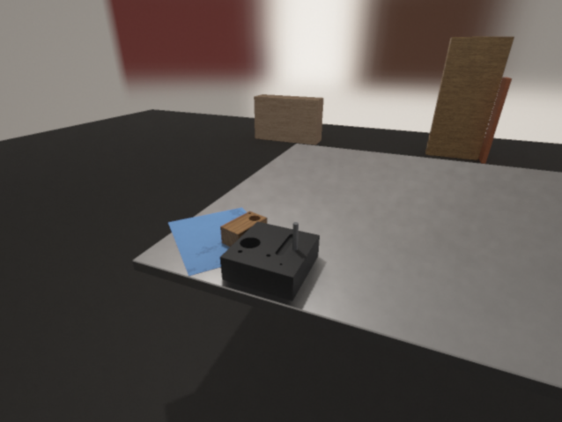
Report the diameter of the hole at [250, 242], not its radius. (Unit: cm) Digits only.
4.4
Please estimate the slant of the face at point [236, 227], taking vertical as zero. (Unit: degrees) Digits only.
89
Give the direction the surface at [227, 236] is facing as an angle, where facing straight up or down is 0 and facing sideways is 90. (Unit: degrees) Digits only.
90
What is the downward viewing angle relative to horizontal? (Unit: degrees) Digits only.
27
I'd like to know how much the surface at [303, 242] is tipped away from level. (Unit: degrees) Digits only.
0
